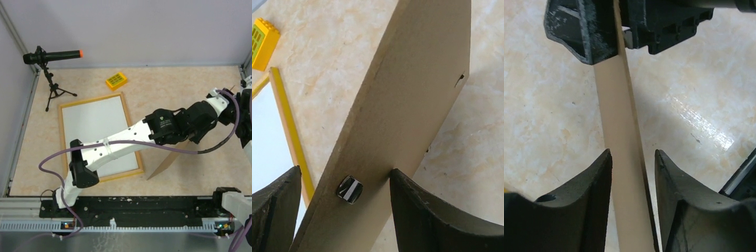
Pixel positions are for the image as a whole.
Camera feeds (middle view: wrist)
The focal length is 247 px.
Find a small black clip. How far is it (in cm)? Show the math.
Pixel: (349, 189)
Edges: (344, 199), (357, 179)
Size in the image = √((357 − 344)² + (199 − 179)²) = 24 px
Actual size ≈ 1.0 cm
Depth = focal length × actual size / size in the image = 247 × 1.0 / 24 = 10.3 cm
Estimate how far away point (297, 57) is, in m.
0.52
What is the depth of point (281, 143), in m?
0.54
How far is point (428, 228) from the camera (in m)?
0.08
